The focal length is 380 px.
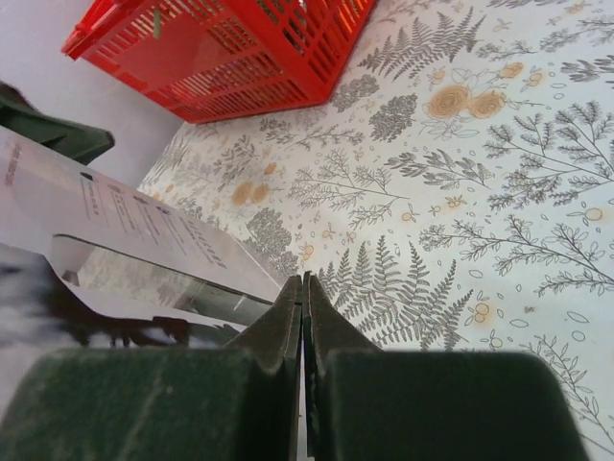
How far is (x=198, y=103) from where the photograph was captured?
63.1 centimetres

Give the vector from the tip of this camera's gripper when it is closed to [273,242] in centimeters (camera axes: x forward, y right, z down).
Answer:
(28.5, -3.7, -1.0)

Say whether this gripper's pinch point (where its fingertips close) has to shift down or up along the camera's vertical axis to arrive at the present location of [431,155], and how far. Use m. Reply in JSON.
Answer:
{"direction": "up", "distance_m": 0.093}

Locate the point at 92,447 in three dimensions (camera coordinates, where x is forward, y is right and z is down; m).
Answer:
(0.029, -0.017, 0.016)

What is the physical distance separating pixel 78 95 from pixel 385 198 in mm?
670

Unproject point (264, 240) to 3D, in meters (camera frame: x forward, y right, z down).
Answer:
(0.446, -0.051, 0.007)

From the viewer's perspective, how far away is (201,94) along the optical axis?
23.44 inches

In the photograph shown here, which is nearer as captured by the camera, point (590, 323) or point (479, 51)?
point (590, 323)

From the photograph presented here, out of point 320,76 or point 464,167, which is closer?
point 464,167

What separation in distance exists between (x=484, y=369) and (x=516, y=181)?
295 mm

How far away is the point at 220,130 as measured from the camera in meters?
0.670

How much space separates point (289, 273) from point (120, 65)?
0.464m

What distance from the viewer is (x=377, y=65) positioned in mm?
464

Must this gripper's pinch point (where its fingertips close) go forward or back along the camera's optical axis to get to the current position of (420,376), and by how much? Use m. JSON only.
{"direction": "back", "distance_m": 0.117}

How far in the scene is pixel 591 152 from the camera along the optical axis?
26.1cm

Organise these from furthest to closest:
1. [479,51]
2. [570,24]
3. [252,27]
[252,27] > [479,51] > [570,24]

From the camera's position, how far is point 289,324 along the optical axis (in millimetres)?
94

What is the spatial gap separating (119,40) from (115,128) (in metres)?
0.293

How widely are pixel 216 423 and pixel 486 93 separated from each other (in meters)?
0.382

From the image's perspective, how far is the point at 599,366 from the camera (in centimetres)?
20.7

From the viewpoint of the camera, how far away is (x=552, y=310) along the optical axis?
0.765ft

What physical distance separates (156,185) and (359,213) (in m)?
0.513

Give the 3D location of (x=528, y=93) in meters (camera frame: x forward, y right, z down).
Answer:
(0.313, 0.185, -0.118)

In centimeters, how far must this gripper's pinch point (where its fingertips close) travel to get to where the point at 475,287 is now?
17.2

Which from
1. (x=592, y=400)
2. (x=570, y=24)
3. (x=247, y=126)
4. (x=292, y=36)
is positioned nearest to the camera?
(x=592, y=400)

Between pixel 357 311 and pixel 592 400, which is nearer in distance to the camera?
pixel 592 400

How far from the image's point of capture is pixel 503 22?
367 mm
